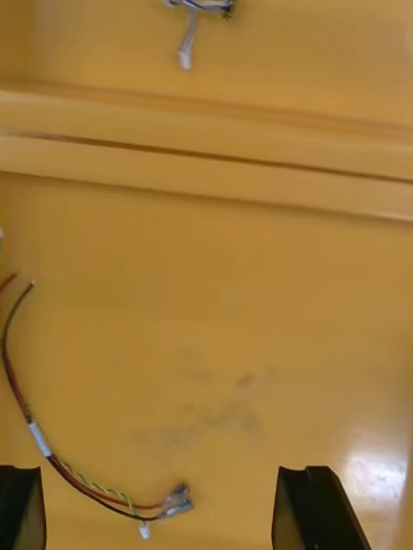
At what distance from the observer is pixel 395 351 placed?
0.307 metres

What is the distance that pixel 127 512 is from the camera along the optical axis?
33.7cm

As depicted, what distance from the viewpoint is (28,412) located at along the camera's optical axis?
1.021 feet

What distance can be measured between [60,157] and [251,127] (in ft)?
0.254

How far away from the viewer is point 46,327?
0.969 feet

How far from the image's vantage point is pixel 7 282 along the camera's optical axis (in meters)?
0.286

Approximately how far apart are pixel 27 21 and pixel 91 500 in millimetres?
283

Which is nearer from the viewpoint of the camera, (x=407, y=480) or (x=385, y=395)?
(x=385, y=395)

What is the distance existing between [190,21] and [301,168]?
0.098 m

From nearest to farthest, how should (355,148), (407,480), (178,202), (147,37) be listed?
(355,148) → (147,37) → (178,202) → (407,480)

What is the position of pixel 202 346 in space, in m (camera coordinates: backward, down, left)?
(-0.302, 0.040, 0.003)

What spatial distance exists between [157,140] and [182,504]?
0.231 metres

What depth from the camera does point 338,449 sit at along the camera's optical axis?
32.7 cm

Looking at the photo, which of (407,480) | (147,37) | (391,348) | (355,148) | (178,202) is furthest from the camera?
(407,480)

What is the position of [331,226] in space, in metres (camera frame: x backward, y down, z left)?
(-0.281, -0.026, -0.066)

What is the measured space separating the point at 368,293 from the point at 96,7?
0.679ft

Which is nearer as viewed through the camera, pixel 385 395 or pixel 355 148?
pixel 355 148

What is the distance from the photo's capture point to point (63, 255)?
28.1cm

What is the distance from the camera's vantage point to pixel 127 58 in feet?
0.820

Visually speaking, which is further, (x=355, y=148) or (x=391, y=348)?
(x=391, y=348)

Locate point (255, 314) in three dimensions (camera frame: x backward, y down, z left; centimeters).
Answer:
(-29.7, 2.1, -2.7)

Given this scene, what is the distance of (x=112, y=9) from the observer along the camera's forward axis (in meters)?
0.242

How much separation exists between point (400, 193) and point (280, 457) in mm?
186
